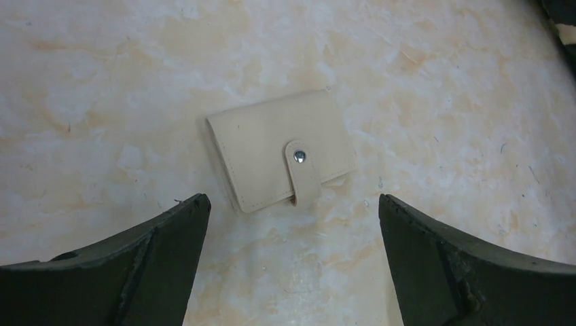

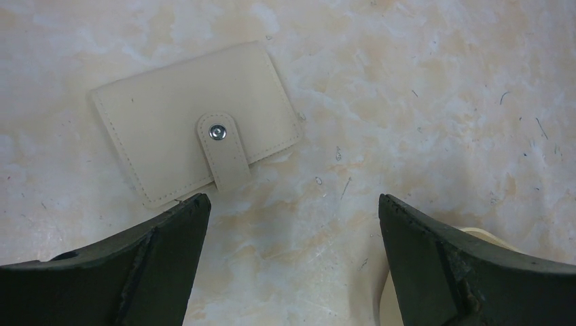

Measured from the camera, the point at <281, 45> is 8.4 inches away.
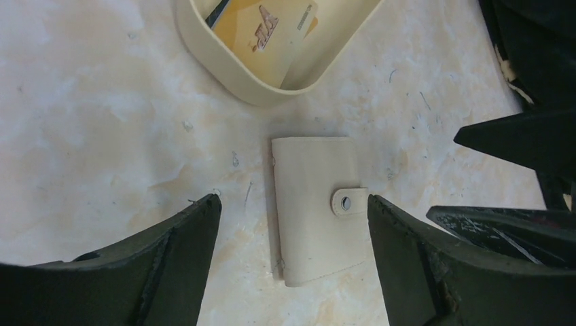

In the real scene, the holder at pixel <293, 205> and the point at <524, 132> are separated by 6.3 inches, point to point.
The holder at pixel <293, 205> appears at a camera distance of 8.1 inches.
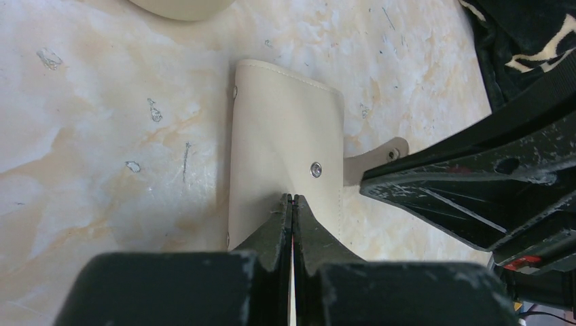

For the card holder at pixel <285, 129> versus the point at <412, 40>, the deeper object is the point at <412, 40>.
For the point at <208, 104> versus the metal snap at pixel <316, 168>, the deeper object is the metal snap at pixel <316, 168>.
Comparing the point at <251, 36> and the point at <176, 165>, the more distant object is the point at <251, 36>.
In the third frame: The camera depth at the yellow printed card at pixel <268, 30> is 7.7 inches.
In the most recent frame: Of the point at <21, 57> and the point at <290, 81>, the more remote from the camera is the point at <290, 81>.
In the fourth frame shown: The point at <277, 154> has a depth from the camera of 5.9 inches.
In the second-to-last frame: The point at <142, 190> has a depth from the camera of 6.7 inches.
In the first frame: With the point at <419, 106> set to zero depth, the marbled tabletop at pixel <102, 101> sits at -4.3 inches.
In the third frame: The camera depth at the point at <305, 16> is 8.4 inches.
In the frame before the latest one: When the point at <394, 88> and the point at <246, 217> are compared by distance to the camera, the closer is the point at <246, 217>.
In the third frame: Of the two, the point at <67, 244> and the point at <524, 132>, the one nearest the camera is the point at <67, 244>.
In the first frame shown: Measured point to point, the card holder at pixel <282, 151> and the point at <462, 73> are 10.5 inches apart.
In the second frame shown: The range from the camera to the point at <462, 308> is 3.0 inches.
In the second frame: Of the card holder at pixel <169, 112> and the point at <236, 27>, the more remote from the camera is the point at <236, 27>.
